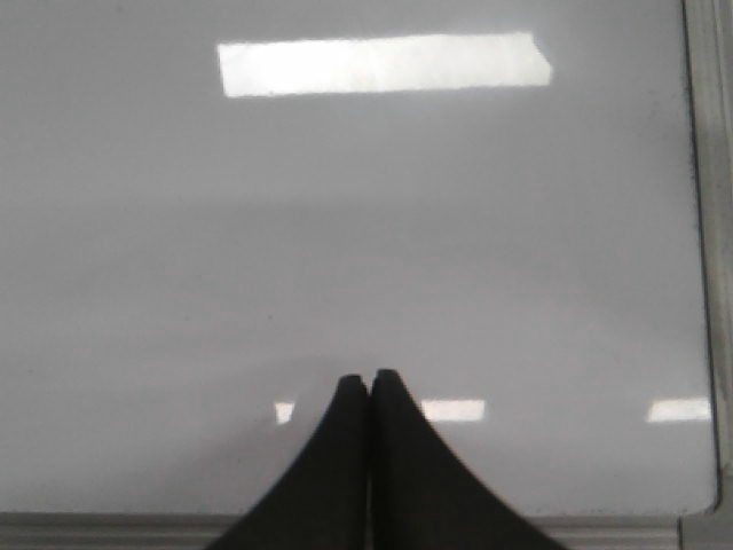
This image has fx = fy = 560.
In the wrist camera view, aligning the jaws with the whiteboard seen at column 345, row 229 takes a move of 0.7 cm left and 2.2 cm up.
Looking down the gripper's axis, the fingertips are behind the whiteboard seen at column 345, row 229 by 6.1 cm.
